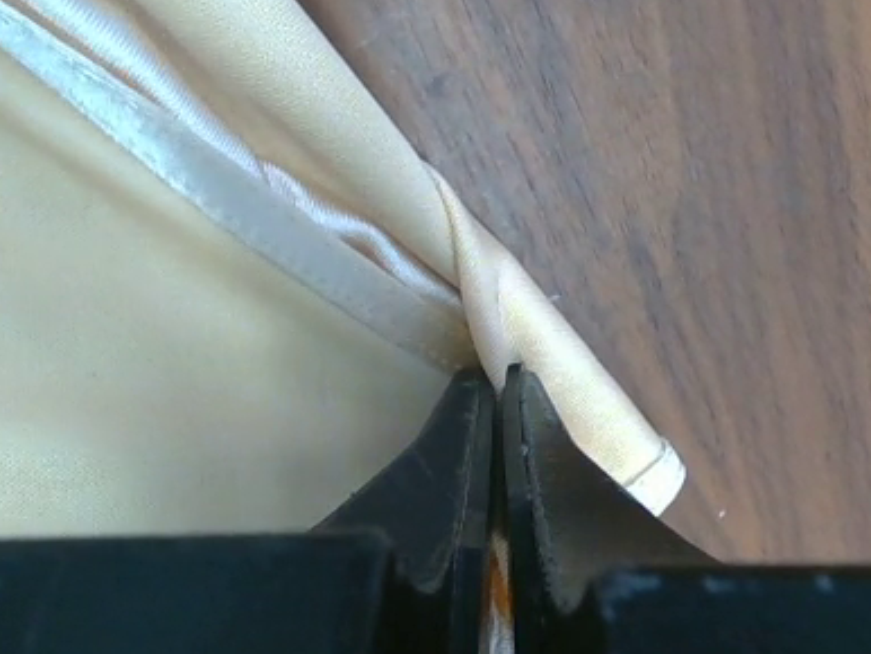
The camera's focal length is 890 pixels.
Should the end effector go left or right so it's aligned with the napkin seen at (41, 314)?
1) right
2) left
2
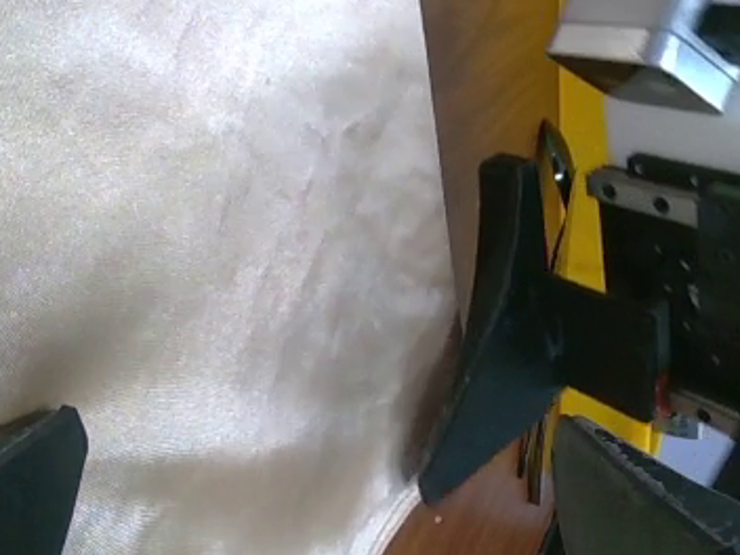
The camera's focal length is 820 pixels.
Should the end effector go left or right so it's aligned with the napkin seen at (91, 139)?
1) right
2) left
2
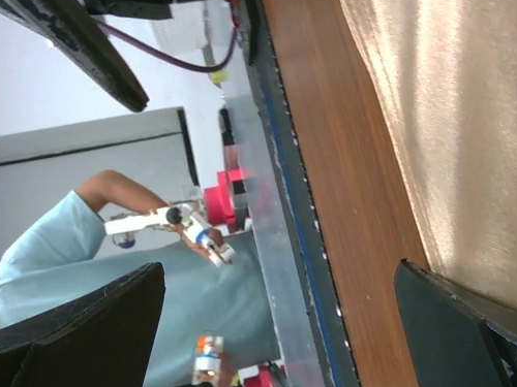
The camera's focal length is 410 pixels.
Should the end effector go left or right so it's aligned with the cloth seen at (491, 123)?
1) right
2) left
1
